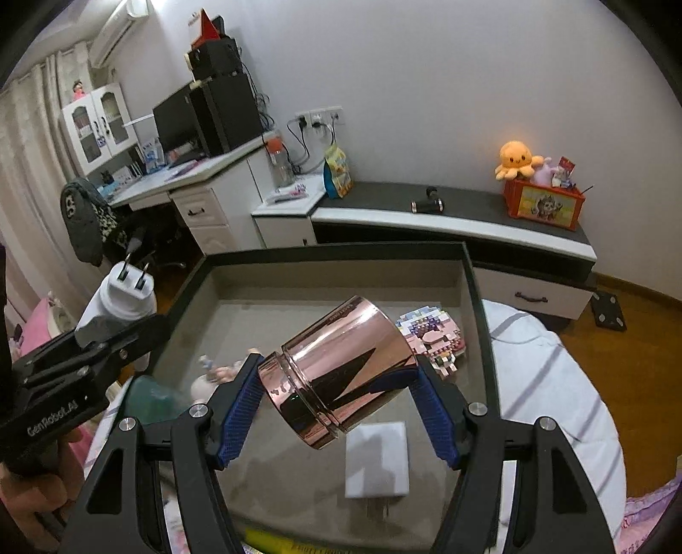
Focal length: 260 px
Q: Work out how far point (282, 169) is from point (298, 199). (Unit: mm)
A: approx 235 millimetres
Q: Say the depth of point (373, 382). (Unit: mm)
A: It's 89 millimetres away.
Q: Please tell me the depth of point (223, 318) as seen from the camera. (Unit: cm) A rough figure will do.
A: Point (223, 318) sits about 28 centimetres away.
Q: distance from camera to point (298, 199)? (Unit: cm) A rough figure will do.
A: Looks like 110 centimetres.
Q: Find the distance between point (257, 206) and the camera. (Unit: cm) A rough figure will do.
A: I'd say 115 centimetres.
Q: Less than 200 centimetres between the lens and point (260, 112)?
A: yep
